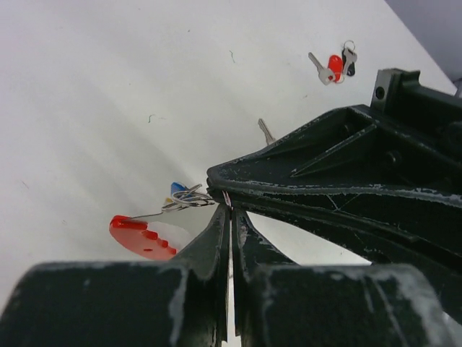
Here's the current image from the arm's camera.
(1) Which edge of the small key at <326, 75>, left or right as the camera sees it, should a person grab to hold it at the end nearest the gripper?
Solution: left
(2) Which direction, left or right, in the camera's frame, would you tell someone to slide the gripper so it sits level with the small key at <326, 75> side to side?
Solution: right
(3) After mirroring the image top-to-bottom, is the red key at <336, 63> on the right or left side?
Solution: right
